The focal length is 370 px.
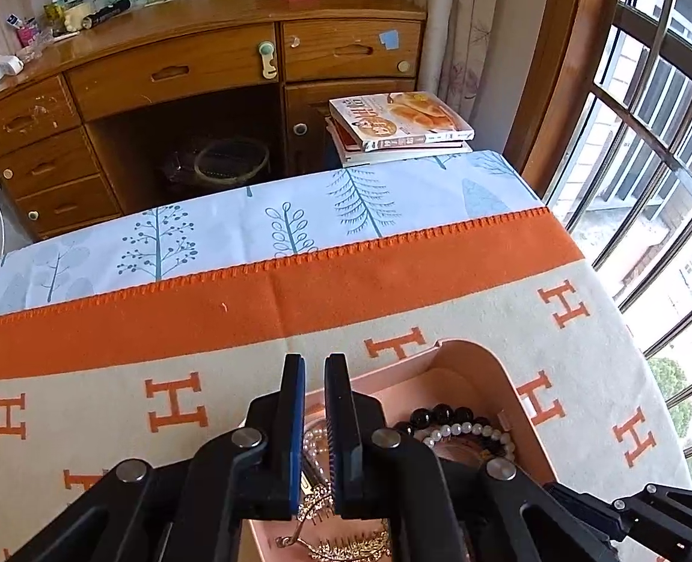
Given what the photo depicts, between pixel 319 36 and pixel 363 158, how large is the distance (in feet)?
1.080

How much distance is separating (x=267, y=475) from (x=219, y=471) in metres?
0.011

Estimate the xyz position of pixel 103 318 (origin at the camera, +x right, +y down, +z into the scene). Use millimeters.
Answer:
(-213, 35, 275)

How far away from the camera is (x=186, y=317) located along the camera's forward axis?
0.283 meters

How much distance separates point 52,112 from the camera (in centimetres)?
60.1

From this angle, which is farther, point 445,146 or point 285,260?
point 445,146

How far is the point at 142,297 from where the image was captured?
0.954ft

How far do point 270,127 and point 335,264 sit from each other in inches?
36.32

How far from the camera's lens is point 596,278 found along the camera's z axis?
331mm

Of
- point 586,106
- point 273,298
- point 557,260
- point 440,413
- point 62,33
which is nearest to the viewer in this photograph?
point 440,413

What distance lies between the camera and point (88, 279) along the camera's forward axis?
0.980 ft

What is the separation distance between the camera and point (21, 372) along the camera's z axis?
233 millimetres

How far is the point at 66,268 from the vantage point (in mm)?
304

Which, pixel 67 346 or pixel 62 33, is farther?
pixel 62 33

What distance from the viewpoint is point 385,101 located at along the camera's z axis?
27.53 inches

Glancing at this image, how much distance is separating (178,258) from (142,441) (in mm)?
171

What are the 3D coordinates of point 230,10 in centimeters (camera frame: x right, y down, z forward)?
(-24.3, -61.2, 63.9)

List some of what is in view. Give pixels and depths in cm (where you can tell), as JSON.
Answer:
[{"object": "black bead bracelet", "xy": [435, 416]}, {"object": "gold hair combs", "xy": [351, 548], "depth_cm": 18.6}, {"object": "white pearl bracelet", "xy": [465, 431]}, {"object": "pink jewelry tray", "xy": [480, 356], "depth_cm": 23.5}]
